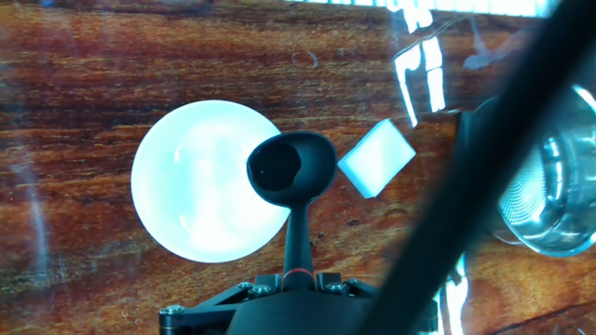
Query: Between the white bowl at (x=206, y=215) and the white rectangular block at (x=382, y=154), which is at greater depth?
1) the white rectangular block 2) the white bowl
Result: 1) the white rectangular block
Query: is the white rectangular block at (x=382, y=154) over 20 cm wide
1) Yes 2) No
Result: 2) No
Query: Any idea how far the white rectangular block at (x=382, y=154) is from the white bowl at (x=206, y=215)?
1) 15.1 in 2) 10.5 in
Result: 2) 10.5 in
